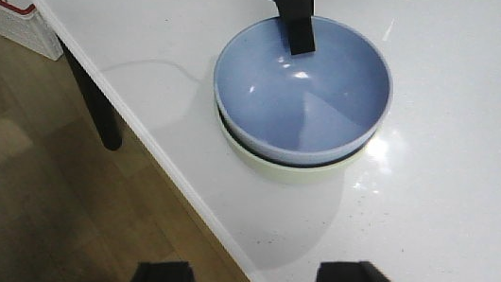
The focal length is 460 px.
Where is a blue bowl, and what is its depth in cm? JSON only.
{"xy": [302, 110], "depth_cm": 40.1}
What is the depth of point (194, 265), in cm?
116.7
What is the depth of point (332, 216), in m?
0.389
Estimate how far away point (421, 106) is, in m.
0.439
